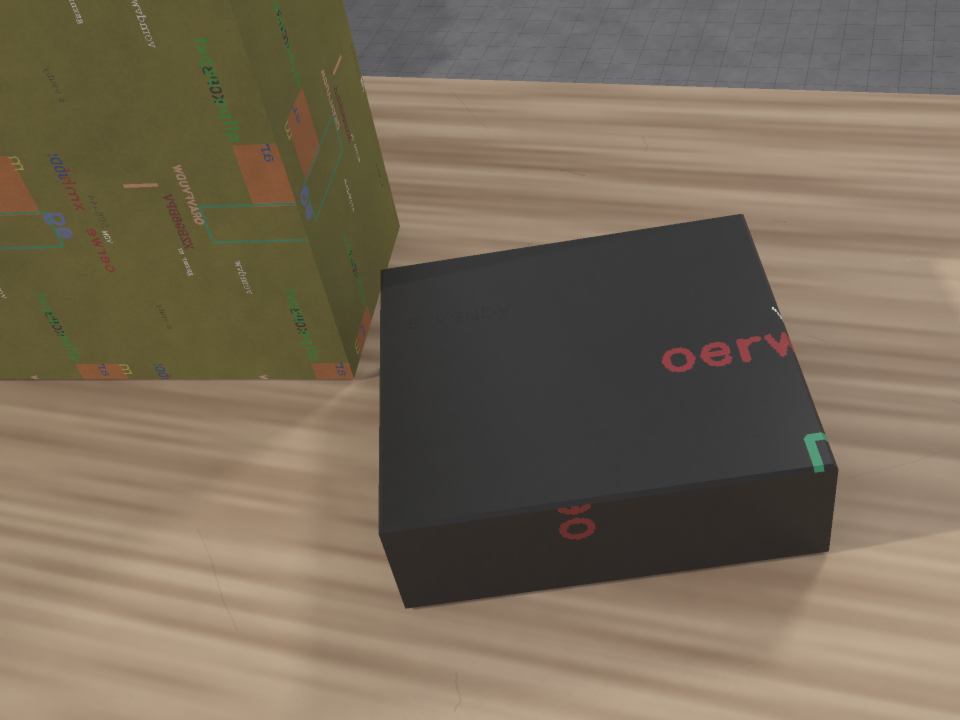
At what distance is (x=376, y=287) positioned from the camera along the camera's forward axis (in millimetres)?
280

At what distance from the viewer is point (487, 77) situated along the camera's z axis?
2.12 m

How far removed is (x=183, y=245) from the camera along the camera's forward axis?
0.786 ft

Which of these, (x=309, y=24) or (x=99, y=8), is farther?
(x=309, y=24)

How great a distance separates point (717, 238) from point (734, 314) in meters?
0.02

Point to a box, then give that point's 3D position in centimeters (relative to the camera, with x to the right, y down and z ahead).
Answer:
[593,416], at (2.1, 1.1, 20.9)

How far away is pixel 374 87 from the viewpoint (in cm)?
35.6

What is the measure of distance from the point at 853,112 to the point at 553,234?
9.3cm

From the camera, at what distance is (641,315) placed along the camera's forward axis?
22.7 cm

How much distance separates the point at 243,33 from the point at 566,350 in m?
0.09

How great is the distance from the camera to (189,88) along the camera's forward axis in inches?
8.28

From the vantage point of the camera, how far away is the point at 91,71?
8.29 inches

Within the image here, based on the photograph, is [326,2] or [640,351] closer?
[640,351]

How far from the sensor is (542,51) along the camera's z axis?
215.7cm

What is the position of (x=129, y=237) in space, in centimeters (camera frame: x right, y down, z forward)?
(-7.5, -2.6, 24.0)

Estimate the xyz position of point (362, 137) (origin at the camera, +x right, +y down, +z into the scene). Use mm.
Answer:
(-28, -54, 270)

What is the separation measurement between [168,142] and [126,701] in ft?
0.35

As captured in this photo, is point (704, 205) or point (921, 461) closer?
point (921, 461)
